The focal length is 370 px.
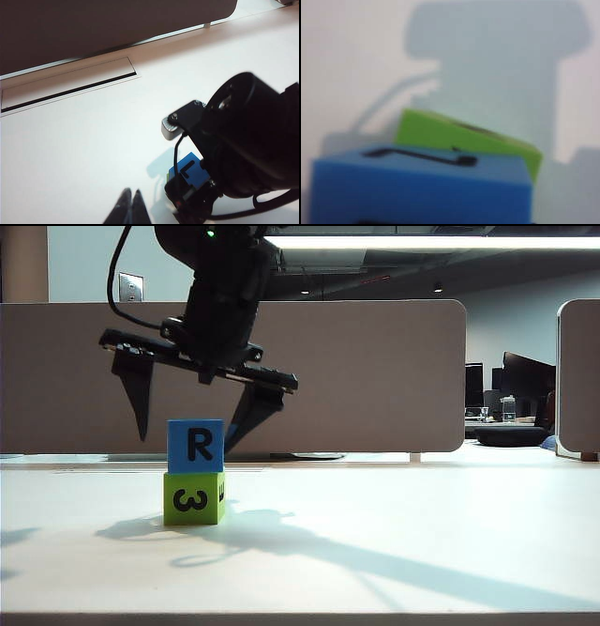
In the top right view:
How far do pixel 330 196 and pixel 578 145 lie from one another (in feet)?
0.396

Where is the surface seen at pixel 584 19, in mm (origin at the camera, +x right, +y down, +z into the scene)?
(60, -42, 169)

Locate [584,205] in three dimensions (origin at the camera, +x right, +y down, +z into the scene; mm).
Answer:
(59, 42, 171)

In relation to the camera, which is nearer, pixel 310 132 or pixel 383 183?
pixel 383 183

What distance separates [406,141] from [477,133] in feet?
0.085

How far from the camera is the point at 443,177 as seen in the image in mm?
82

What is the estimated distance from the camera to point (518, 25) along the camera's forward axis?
173mm

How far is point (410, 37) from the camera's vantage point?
18.2 centimetres

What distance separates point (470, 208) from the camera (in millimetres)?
82

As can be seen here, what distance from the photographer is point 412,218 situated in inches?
3.26

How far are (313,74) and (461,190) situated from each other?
0.450 feet

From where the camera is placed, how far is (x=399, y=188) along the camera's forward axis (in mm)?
83

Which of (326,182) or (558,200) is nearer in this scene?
(326,182)

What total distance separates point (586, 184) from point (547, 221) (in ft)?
0.080

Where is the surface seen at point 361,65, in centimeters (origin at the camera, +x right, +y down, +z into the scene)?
(-4.6, -2.4, 18.6)

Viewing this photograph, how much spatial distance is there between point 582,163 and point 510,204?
0.100 m

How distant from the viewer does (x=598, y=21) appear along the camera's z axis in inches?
6.61

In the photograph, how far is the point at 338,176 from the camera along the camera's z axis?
0.279 feet

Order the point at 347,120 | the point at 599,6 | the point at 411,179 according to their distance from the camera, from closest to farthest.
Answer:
the point at 411,179 < the point at 599,6 < the point at 347,120

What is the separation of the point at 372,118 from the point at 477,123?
5.3cm

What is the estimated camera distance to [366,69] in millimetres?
186

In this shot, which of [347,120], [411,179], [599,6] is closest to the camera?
[411,179]

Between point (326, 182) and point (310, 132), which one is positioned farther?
point (310, 132)
